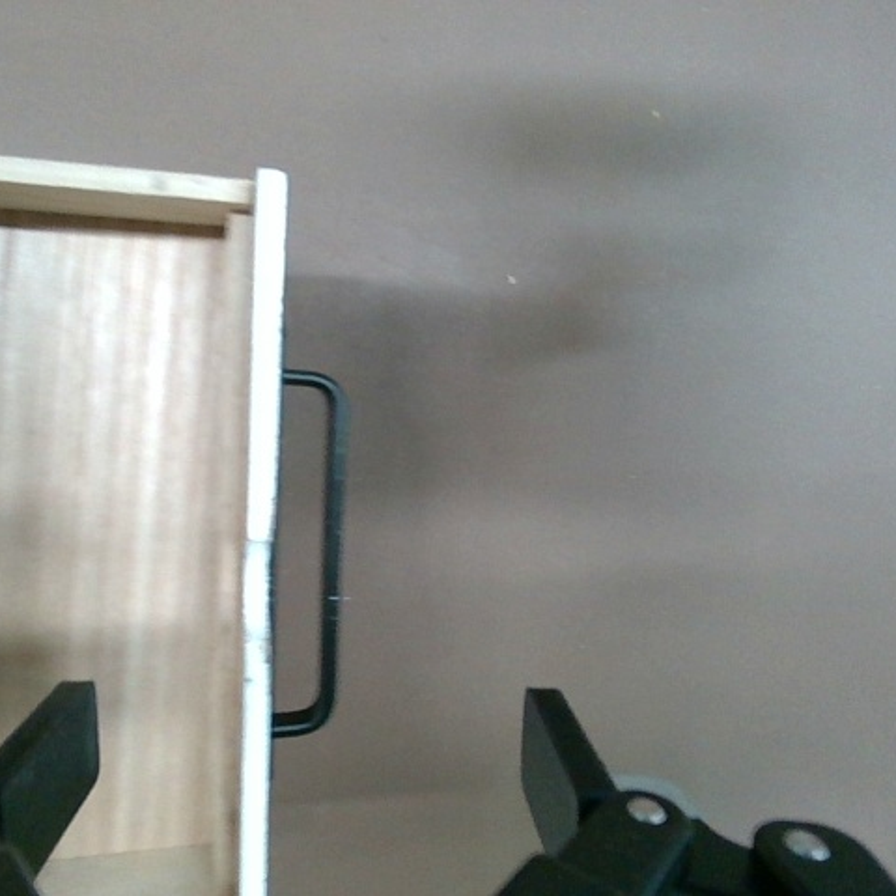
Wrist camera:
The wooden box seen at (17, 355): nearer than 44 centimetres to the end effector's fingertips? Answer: Yes
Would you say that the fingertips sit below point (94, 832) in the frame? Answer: No
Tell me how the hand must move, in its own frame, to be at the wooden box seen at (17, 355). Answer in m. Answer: left by 0.120; up by 0.091; forward by 0.121
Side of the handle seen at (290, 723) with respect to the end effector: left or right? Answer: left
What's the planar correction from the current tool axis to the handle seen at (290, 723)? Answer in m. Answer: left by 0.024; down by 0.091
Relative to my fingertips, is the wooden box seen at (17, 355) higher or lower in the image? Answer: Higher
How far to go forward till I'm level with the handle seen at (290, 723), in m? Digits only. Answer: 0.194
